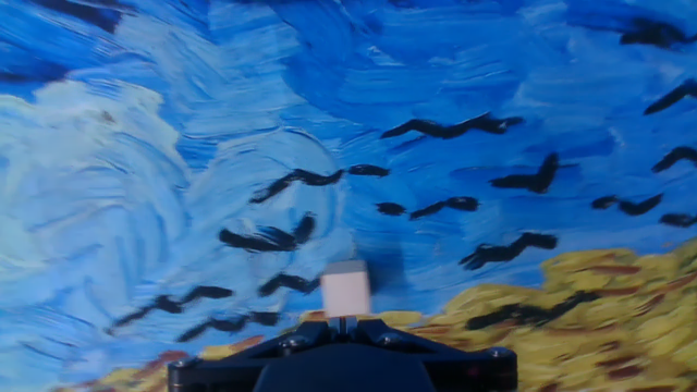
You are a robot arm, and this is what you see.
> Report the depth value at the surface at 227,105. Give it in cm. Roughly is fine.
I'd estimate 34 centimeters.
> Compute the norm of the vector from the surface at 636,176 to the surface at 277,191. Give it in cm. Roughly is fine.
25 centimeters
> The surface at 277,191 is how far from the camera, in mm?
Somewhere near 349 millimeters.
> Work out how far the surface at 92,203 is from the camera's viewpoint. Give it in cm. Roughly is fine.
35 centimeters, roughly.
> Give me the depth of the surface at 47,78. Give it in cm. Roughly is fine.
Roughly 34 centimeters.
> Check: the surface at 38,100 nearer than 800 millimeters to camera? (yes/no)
Yes.
